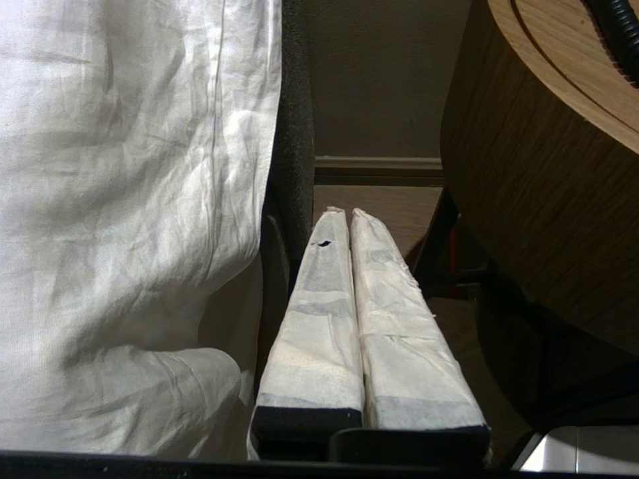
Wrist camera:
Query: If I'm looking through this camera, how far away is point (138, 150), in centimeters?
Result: 20.4 cm.
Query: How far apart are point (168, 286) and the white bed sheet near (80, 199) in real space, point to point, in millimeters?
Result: 52 mm.
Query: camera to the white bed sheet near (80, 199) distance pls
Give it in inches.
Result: 6.7 in.
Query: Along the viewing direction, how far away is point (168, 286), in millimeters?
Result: 195 mm.
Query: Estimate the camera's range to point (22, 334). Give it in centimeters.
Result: 14.5 cm.
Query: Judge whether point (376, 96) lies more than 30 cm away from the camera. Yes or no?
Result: Yes.
